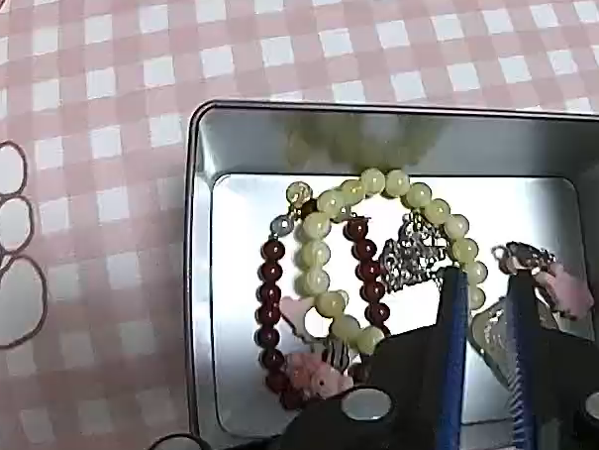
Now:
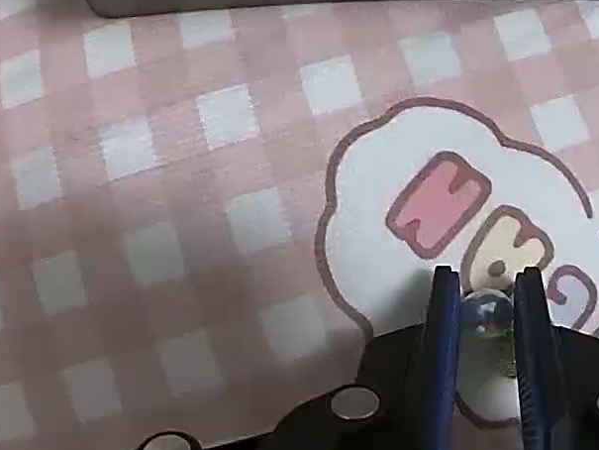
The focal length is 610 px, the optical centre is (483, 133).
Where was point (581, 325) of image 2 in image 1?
out of view
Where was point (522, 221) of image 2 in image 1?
out of view
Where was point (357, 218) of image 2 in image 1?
out of view
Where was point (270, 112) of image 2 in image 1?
out of view
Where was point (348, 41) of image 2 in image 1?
out of view
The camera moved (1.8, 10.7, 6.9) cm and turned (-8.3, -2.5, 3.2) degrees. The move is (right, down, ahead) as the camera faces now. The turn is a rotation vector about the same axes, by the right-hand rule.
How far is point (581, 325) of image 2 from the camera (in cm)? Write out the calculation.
Same point in image 1: out of view, so can't triangulate
Depth ≈ 13.6 cm
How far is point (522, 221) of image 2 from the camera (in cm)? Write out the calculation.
Same point in image 1: out of view, so can't triangulate
Depth ≈ 13.8 cm
